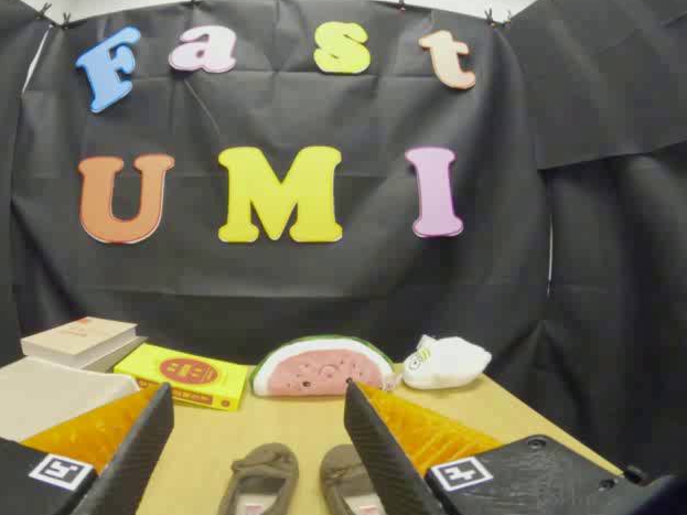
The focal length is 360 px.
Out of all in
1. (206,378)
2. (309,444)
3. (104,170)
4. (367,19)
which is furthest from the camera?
(367,19)

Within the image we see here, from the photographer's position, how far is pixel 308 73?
1.014m

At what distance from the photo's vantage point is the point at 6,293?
0.777m

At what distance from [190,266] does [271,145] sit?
19.08 inches

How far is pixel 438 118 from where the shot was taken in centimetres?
107.1

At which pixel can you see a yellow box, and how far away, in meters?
(185,376), 0.646 meters

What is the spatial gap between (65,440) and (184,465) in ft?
1.540

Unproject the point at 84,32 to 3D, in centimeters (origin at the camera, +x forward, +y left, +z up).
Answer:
(87.2, 102.0, 107.1)

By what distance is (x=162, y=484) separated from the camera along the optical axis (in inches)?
13.60

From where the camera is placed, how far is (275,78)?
0.998m

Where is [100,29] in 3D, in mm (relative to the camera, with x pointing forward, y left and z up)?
(883, 930, 1062)

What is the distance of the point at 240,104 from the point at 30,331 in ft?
3.813

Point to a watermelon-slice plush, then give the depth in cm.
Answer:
[319,367], 70.2 cm

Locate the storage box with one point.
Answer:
(21, 403)

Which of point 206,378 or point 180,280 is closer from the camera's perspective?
point 206,378

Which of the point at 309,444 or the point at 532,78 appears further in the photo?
the point at 532,78

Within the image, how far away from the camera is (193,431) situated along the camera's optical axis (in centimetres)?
52.6

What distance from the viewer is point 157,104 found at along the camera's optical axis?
947 mm

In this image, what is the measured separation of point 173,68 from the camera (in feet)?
3.110

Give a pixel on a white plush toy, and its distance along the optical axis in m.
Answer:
(446, 361), 0.729 m

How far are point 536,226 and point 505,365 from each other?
1.789 feet
